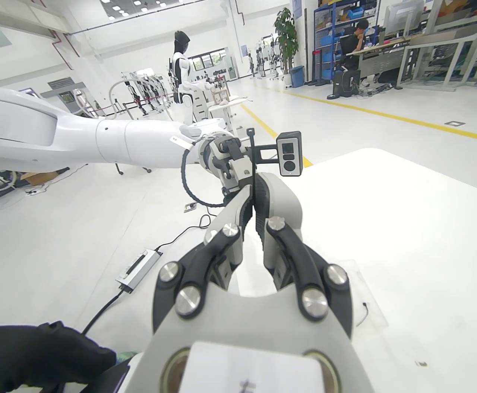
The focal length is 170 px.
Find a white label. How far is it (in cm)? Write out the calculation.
Pixel: (216, 367)
Opposite edges: (186, 367), (320, 367)
Apparent size = 320 - 186 = 134 px
True size ≈ 3.4 cm
Depth = focal length * true size / apparent size = 170 * 3.4 / 134 = 4.3 cm
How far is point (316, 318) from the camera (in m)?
0.052
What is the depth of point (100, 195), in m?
2.269
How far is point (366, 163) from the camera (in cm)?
54.9
